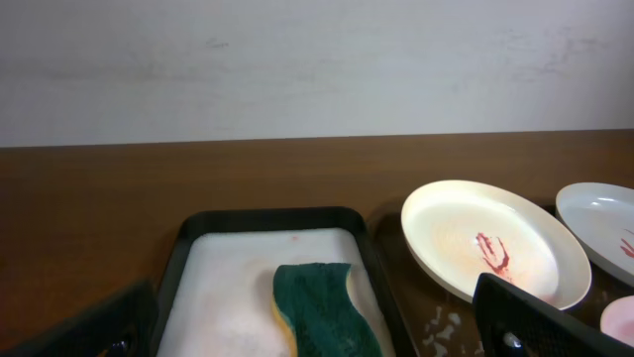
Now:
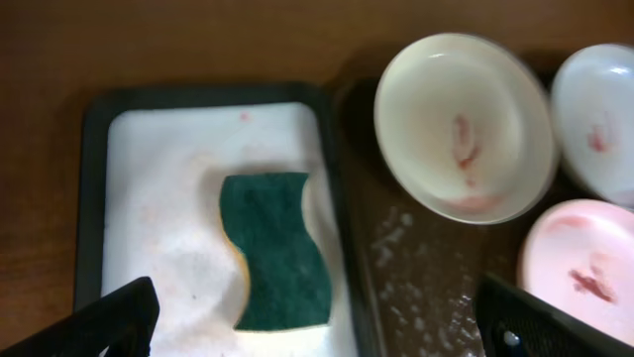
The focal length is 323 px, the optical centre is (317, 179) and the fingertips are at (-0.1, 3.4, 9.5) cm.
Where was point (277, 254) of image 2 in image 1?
[325, 323]
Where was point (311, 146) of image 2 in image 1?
[351, 256]
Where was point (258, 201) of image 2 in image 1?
[306, 284]
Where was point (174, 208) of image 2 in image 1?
[232, 297]
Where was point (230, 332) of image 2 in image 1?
out of view
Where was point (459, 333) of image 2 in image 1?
out of view
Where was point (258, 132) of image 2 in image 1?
[306, 248]
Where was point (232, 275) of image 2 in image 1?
[280, 355]
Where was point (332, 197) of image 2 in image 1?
[374, 292]
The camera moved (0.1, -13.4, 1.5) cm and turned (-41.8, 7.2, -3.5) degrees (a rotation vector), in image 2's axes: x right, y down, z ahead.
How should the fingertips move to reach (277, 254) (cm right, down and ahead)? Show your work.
Same point in image 1: (325, 323)
Lens distortion: small
With the camera's turn undone = (325, 323) rotated by (41.8, -7.2, 3.5) degrees = (282, 74)
Parallax in y = 74 - 254 = -180 px
Pixels from centre = 74 - 179 = -105 px
Depth = (focal length * move down - pixels from centre * move ahead) / parallax = (323 * (-13.4) - (-105) * 1.5) / (-180) = (-4328.2 - (-157.5)) / (-180) = -4170.7 / (-180) = 23.2 cm
Right of the camera = (x - centre x) * depth / focal length = (277 - 317) * 23.2 / 323 = -2.9 cm
Down from the camera = (y - centre y) * depth / focal length = (254 - 179) * 23.2 / 323 = 5.4 cm
From the fingertips = (right, down, depth) - fingertips = (-2.9, 5.4, 23.2) - (-0.1, 3.4, 9.5) = (-2.8, 2.0, 13.7) cm
Between the fingers? no
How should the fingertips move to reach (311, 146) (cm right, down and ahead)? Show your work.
Same point in image 1: (351, 256)
Lens distortion: small
With the camera's turn undone = (351, 256) rotated by (41.8, -7.2, 3.5) degrees = (313, 5)
Parallax in y = 5 - 146 = -141 px
Pixels from centre = 5 - 179 = -174 px
Depth = (focal length * move down - pixels from centre * move ahead) / parallax = (323 * (-13.4) - (-174) * 1.5) / (-141) = (-4328.2 - (-261)) / (-141) = -4067.2 / (-141) = 28.8 cm
Right of the camera = (x - centre x) * depth / focal length = (311 - 317) * 28.8 / 323 = -0.5 cm
Down from the camera = (y - centre y) * depth / focal length = (146 - 179) * 28.8 / 323 = -2.9 cm
From the fingertips = (right, down, depth) - fingertips = (-0.5, -2.9, 28.8) - (-0.1, 3.4, 9.5) = (-0.4, -6.3, 19.3) cm
Between the fingers? no
